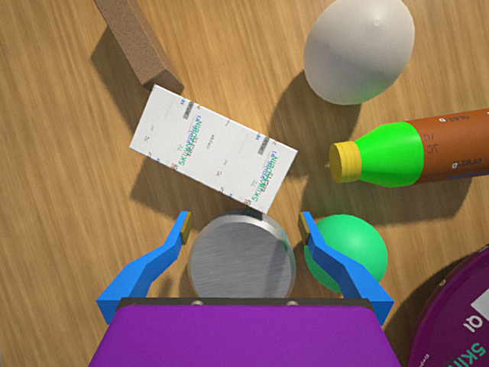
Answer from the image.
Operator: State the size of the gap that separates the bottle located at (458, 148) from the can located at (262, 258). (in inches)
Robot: 2.2 in.
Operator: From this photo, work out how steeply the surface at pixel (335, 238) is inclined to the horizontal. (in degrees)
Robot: 48 degrees.
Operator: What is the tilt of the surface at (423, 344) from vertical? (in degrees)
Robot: 63 degrees.
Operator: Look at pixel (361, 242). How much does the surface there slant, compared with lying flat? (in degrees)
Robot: 36 degrees.
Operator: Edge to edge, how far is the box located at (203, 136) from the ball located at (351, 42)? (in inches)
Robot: 1.7 in.
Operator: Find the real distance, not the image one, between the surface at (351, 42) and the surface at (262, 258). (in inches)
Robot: 5.9 in.
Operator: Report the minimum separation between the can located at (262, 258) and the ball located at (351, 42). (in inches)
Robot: 3.9 in.
